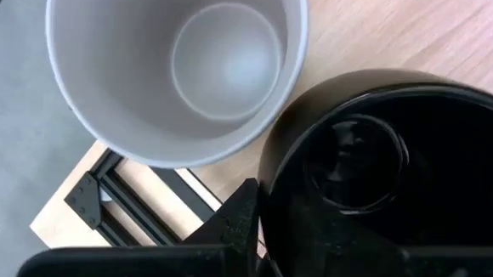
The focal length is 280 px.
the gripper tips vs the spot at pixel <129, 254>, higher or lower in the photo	higher
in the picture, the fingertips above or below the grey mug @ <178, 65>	below
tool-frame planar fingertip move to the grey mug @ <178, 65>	left by 6 centimetres / up by 4 centimetres
